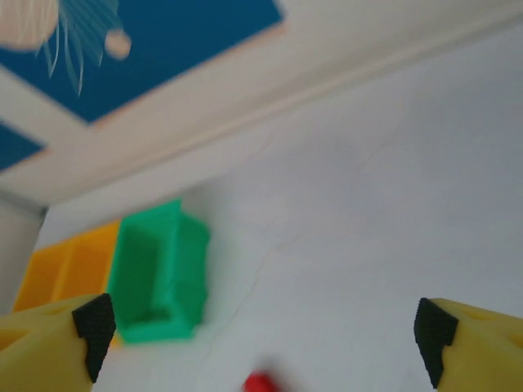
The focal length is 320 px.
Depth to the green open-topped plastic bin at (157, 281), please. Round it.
~51 cm

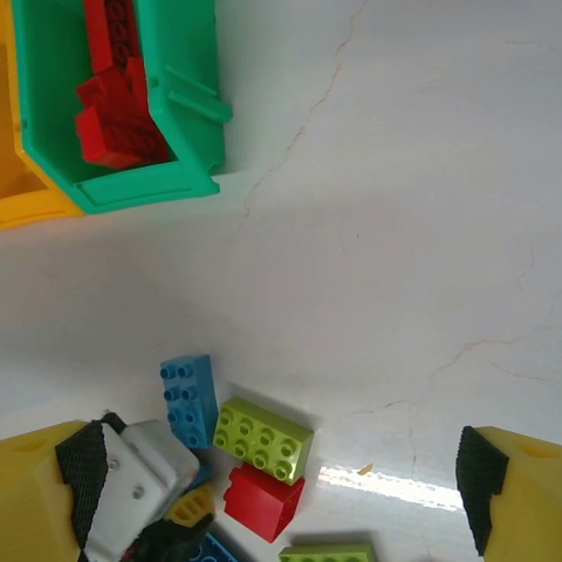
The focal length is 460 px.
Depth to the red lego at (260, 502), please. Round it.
~29 cm

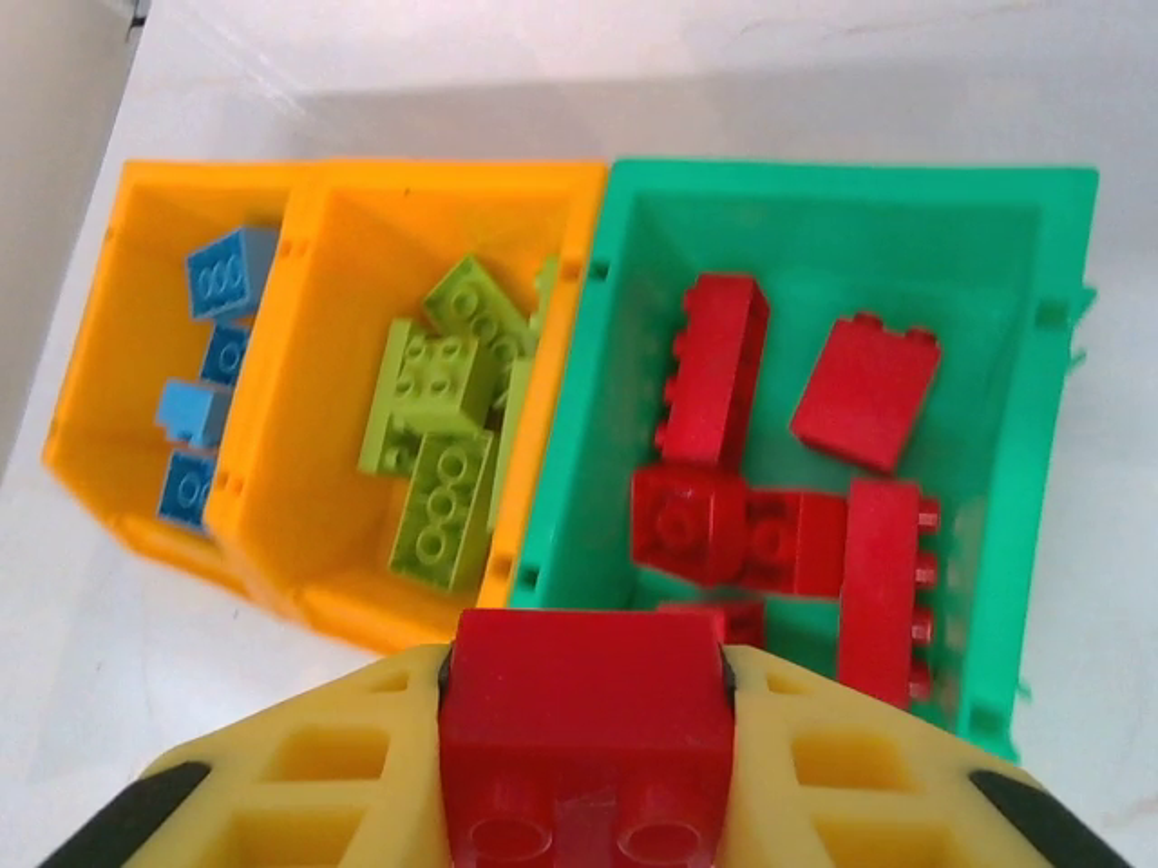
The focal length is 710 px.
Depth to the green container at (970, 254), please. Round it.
~18 cm

